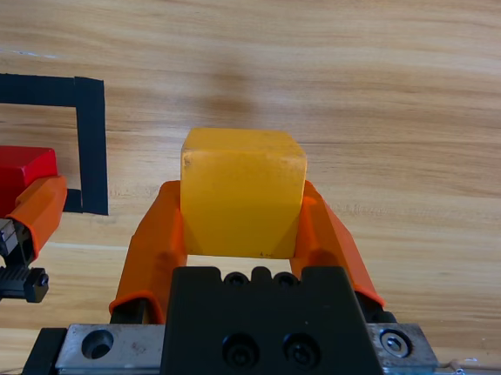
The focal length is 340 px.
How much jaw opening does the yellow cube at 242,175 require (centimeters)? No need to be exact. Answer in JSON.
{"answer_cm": 4}
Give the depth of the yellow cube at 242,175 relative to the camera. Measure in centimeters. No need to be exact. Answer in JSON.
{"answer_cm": 12}
